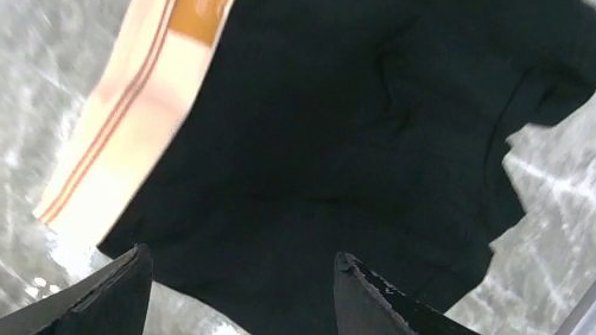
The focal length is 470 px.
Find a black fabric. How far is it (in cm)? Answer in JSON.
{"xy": [357, 96], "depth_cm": 24.7}
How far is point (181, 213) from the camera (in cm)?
25.0
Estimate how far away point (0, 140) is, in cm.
24.0
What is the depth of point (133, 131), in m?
0.25
